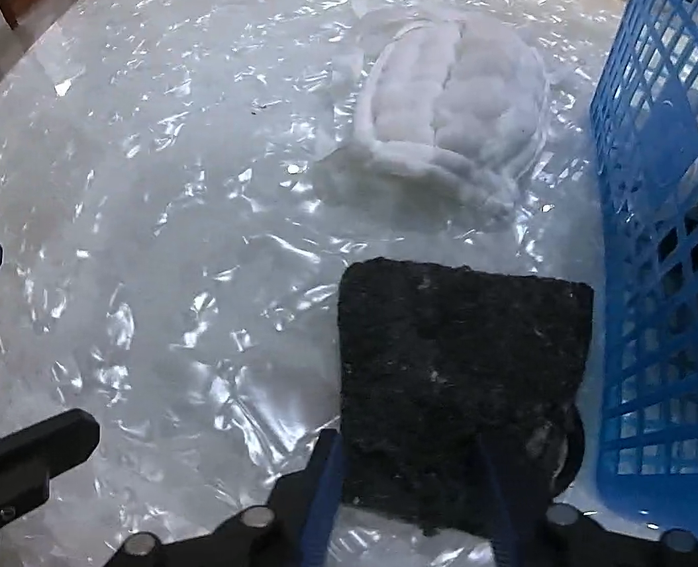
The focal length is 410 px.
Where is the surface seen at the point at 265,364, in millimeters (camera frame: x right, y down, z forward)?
(-30, 29, 143)

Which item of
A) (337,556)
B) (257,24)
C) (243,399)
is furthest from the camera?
(257,24)

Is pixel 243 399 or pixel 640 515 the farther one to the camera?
pixel 243 399

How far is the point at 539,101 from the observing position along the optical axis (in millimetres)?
170

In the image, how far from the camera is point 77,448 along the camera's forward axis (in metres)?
0.083

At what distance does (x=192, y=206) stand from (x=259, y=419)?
0.100m

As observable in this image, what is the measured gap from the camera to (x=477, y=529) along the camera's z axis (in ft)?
0.353

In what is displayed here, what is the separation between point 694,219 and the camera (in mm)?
79

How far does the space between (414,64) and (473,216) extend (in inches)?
3.44

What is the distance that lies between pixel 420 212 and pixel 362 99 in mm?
65

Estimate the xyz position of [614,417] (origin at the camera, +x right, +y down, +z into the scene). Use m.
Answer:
(0.089, 0.044, 0.111)

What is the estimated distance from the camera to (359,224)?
0.535ft

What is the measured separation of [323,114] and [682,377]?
0.186m

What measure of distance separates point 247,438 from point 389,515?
0.055 meters

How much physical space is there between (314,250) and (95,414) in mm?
115

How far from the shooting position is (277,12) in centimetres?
24.5

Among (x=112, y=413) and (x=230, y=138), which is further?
(x=230, y=138)

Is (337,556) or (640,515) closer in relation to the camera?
(640,515)

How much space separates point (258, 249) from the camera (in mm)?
162

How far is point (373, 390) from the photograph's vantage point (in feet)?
0.408

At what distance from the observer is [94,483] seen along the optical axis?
0.128 meters

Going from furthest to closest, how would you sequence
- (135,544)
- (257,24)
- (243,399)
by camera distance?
1. (257,24)
2. (243,399)
3. (135,544)

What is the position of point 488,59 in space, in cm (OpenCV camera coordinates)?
(6.4, -11.3, 17.1)
